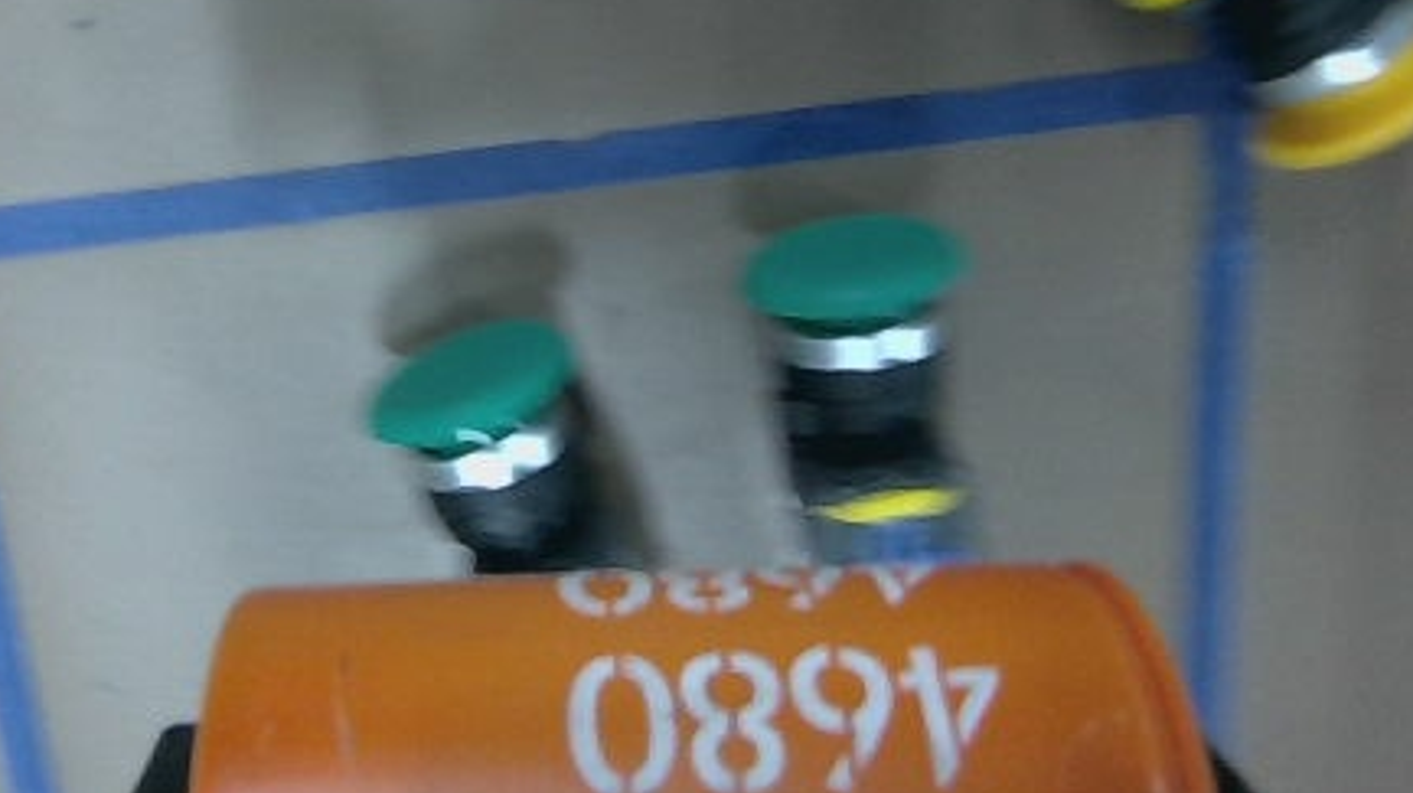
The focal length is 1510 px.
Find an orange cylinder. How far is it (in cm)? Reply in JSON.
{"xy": [905, 781], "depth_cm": 10.9}
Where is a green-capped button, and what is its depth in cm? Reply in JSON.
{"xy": [491, 376], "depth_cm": 26.0}
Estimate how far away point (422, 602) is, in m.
0.124
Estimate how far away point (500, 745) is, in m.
0.111
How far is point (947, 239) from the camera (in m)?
0.261
